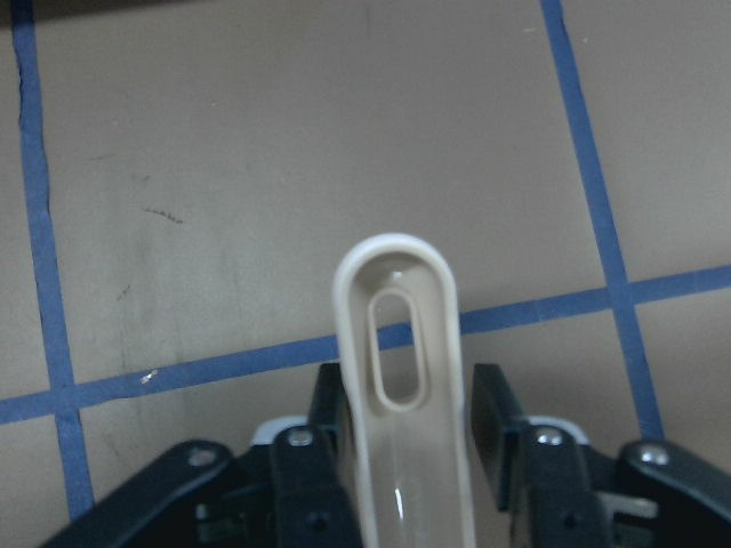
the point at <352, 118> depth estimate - 234 mm
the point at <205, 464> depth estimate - 95 mm
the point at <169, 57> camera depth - 234 mm
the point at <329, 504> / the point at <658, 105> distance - 237 mm
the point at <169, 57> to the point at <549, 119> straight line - 172 mm
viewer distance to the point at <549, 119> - 237 mm
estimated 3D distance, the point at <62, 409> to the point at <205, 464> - 152 mm
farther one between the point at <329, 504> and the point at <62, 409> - the point at <62, 409>
